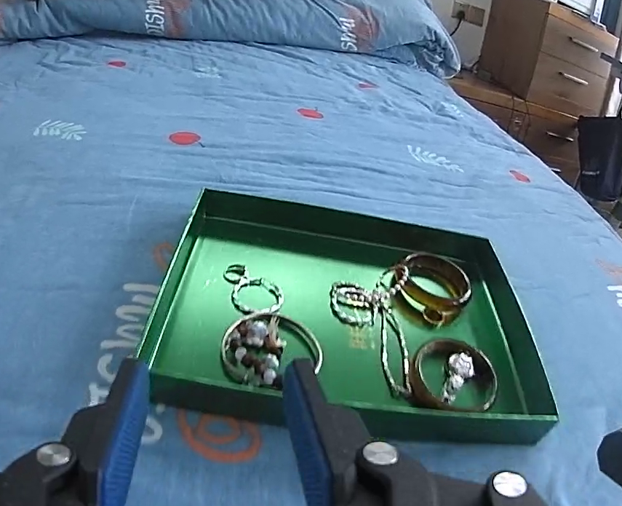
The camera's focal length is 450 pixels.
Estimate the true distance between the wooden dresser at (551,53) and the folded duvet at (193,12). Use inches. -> 54.2
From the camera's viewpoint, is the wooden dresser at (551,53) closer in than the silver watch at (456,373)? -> no
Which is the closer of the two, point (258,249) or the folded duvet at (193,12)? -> point (258,249)
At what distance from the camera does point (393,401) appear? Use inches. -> 12.0
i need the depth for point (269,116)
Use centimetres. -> 69.5
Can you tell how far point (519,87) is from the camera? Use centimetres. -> 162.9
